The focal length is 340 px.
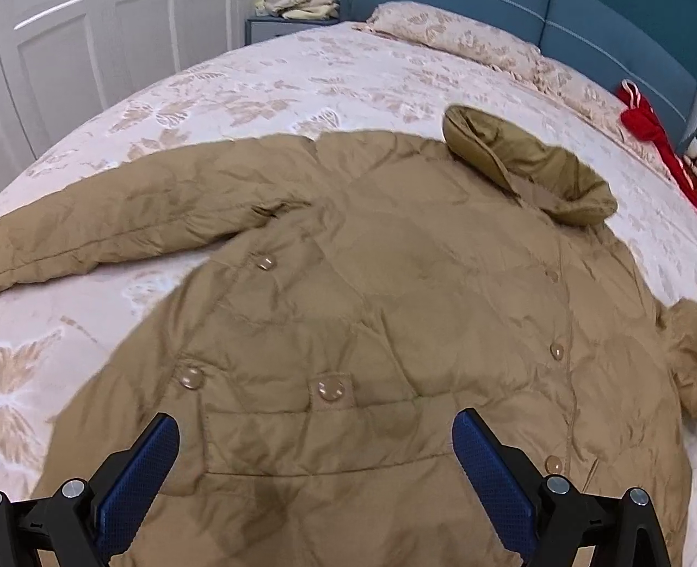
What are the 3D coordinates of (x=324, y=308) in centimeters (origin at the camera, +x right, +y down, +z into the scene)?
(-1.5, 1.5, 20.9)

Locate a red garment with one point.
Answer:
(653, 130)

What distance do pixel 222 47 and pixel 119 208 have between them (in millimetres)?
1596

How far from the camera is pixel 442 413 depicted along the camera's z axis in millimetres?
176

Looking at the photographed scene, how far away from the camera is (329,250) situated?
0.241 metres

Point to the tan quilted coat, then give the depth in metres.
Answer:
(370, 337), 0.200 metres

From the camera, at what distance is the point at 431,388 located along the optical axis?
184mm

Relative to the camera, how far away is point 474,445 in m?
0.091

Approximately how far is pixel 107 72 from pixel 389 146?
1.162m

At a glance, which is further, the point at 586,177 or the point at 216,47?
the point at 216,47

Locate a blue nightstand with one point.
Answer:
(282, 27)

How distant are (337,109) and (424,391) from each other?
0.442m

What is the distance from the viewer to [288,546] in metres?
0.122

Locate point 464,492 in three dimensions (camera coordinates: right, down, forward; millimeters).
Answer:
(65, 108, 147)

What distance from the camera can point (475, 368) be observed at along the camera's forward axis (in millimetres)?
195

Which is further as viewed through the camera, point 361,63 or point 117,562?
point 361,63

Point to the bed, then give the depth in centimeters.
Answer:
(206,103), 44.8 centimeters

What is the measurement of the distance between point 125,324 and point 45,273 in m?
0.113

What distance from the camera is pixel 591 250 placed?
1.061 feet

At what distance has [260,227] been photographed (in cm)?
26.2

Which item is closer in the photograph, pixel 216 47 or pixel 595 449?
pixel 595 449

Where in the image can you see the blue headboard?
(588, 16)
